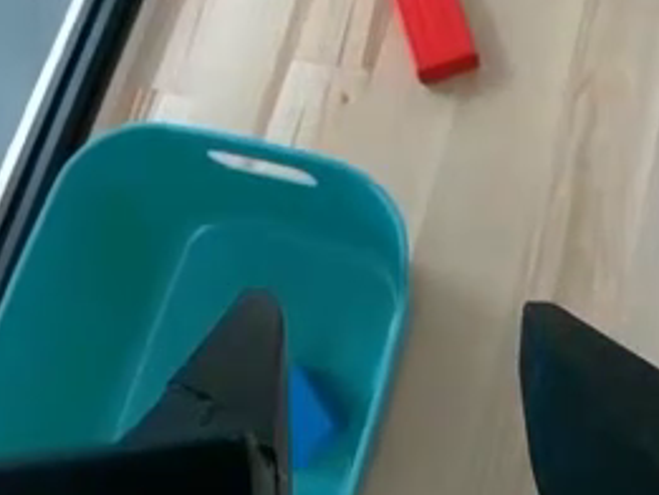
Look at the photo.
distance from camera to point column 253, row 64? Round it.
Answer: Depth: 16 inches.
quick check: point column 165, row 66 or point column 544, row 140 closer to cam?
Answer: Point column 544, row 140 is nearer.
What's the z-distance of point column 337, row 319 from the camera? Round it.
Answer: Depth: 14 inches.
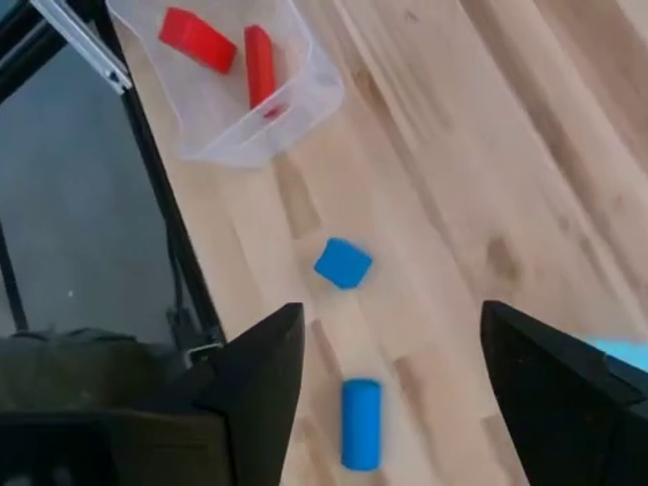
distance from camera to point column 585, row 186? Round it.
Answer: Depth: 12 inches.
quick check: point column 24, row 73 or point column 556, row 172 closer to cam?
Answer: Point column 556, row 172 is nearer.
What's the z-distance of point column 456, row 312 from the camera? Round it.
Answer: Depth: 13 inches.
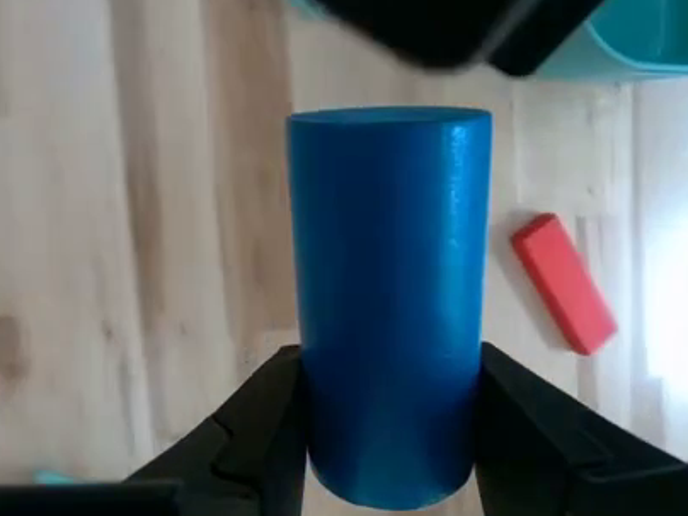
distance from camera to point column 101, row 189? Round it.
Answer: Depth: 11 inches.
quick check: point column 658, row 251 or point column 246, row 487 closer to cam?
Answer: Point column 246, row 487 is nearer.
What's the z-distance of point column 472, row 159 from the camera? Round it.
Answer: Depth: 3 inches.
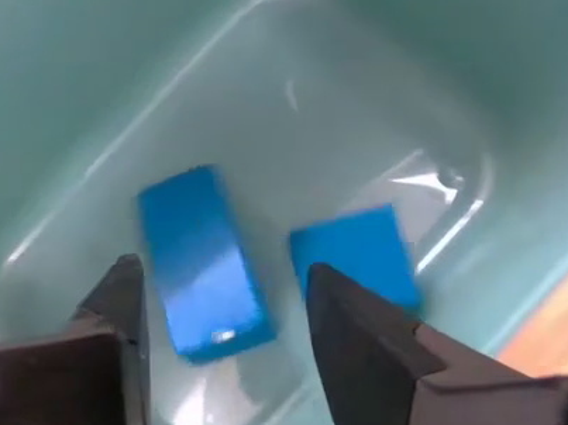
distance from camera to point column 279, row 85? Round it.
Answer: Depth: 7 inches.
quick check: point column 484, row 359 or point column 482, row 97 closer to cam?
Answer: Point column 484, row 359 is nearer.
What's the z-distance of point column 162, row 365 from the camera? Round it.
Answer: Depth: 6 inches.
